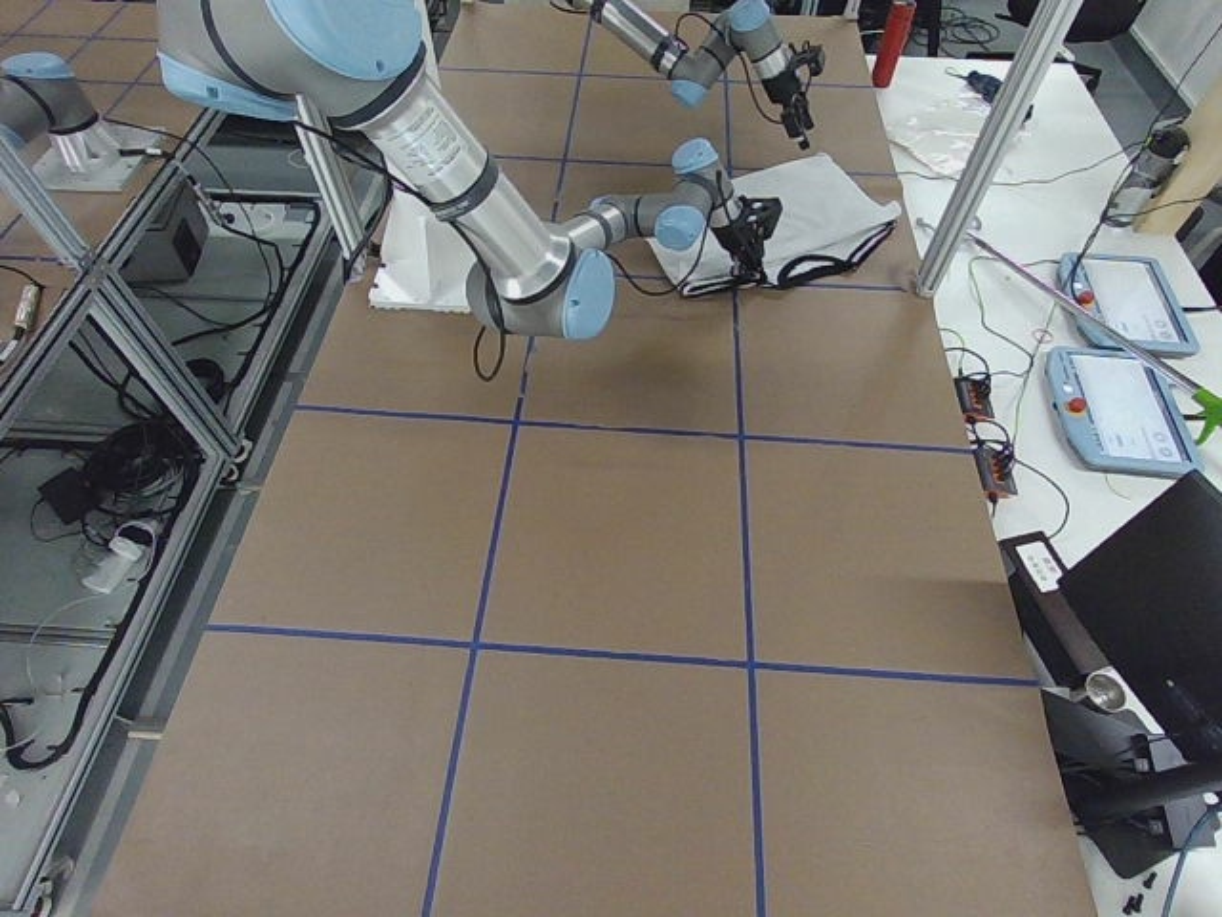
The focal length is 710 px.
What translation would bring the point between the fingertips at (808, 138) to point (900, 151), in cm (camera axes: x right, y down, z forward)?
33.2, -9.5, 30.0
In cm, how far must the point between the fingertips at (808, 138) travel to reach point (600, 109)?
56.5
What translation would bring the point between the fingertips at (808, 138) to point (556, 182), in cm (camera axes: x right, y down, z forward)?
-57.8, 7.8, 6.0
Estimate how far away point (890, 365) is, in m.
1.33
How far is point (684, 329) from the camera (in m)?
1.39
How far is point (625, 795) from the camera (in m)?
0.91
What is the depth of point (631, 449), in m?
1.22
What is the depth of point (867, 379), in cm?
131.4
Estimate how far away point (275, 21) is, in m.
0.56
